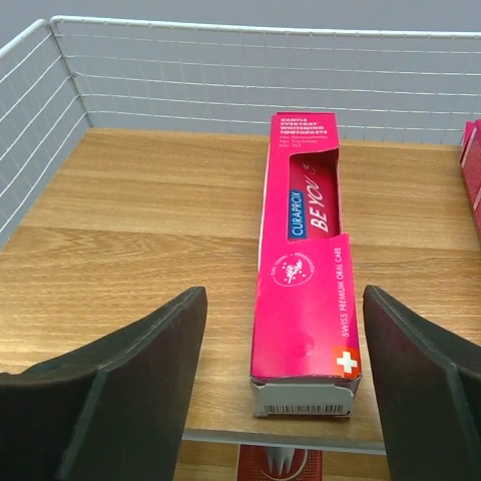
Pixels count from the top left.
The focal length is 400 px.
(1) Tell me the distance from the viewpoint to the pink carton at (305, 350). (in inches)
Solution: About 4.9 inches from the camera.
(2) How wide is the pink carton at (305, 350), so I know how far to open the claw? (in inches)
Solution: 1.4 inches wide.
